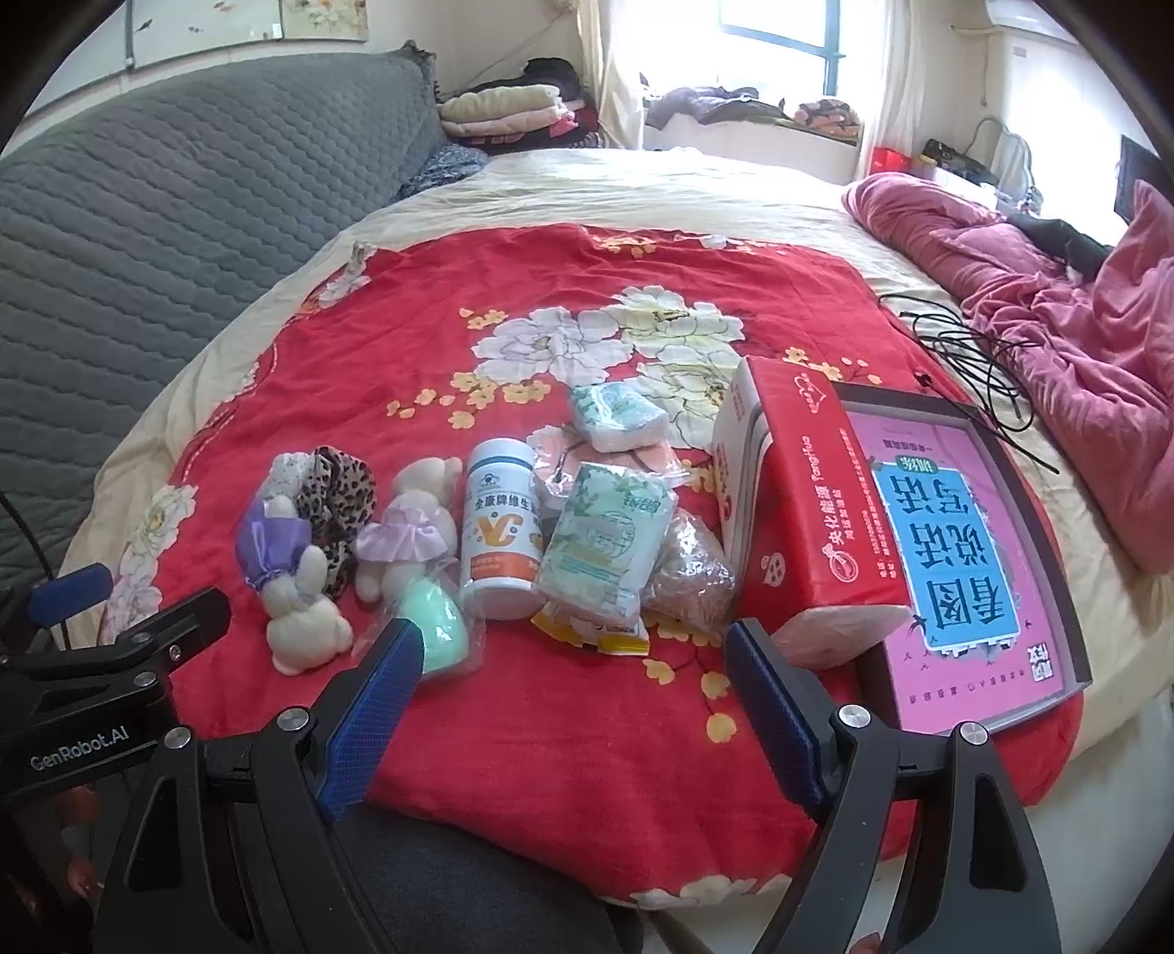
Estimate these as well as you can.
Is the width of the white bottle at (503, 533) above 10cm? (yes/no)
no
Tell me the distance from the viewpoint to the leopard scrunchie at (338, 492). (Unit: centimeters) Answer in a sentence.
The range from the camera to the leopard scrunchie at (338, 492) is 24.7cm.
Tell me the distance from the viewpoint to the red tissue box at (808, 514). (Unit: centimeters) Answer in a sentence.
The camera is separated from the red tissue box at (808, 514) by 19.5cm.
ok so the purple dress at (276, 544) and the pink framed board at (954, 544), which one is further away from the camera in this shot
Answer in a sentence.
Between the pink framed board at (954, 544) and the purple dress at (276, 544), the one that lies farther from the camera is the pink framed board.
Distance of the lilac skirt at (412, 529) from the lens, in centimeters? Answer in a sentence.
The estimated depth of the lilac skirt at (412, 529) from the camera is 25.3cm.
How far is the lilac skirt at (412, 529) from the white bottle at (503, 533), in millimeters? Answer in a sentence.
A straight line from the lilac skirt at (412, 529) to the white bottle at (503, 533) would be 57mm long.
